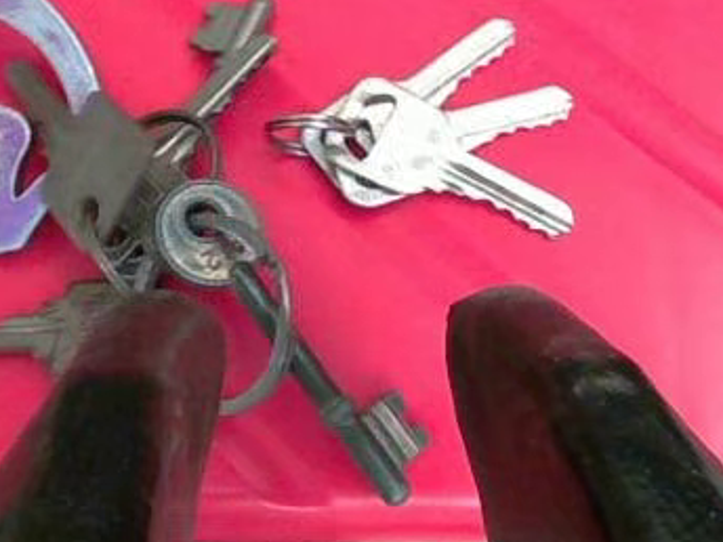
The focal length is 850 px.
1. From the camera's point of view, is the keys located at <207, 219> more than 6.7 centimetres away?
yes
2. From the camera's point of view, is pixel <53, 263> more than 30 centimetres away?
no
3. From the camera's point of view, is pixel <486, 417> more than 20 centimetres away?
no
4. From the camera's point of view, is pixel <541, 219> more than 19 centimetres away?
no
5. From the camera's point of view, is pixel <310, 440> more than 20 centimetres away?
no
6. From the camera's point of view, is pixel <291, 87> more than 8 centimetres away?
yes
